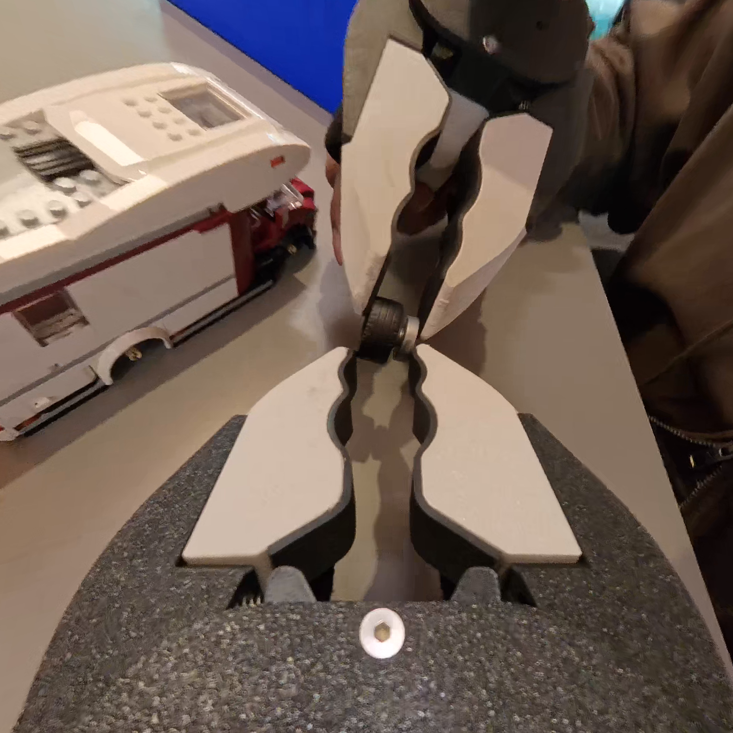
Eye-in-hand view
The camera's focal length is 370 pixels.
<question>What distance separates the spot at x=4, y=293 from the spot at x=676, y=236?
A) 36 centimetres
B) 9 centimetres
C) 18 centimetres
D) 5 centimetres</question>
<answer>A</answer>
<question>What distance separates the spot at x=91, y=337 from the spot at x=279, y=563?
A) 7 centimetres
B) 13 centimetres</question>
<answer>B</answer>
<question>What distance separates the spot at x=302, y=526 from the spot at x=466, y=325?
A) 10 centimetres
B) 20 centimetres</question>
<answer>B</answer>
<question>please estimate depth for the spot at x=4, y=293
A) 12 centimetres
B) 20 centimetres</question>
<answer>A</answer>
